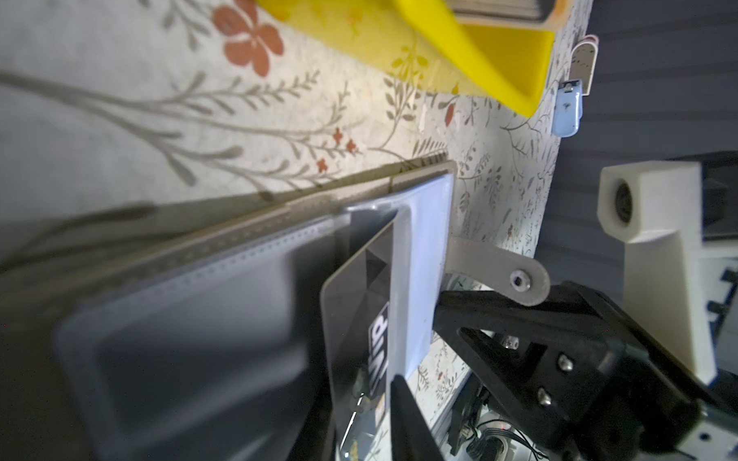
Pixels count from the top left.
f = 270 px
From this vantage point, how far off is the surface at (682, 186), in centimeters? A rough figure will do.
approx. 11 centimeters
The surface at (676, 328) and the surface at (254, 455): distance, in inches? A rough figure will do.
approx. 7 inches
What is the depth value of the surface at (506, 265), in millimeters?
approx. 129 millimeters
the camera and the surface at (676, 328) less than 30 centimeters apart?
yes
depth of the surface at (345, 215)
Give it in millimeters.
approx. 82 millimeters
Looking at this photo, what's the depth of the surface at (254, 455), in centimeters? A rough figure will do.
approx. 7 centimeters
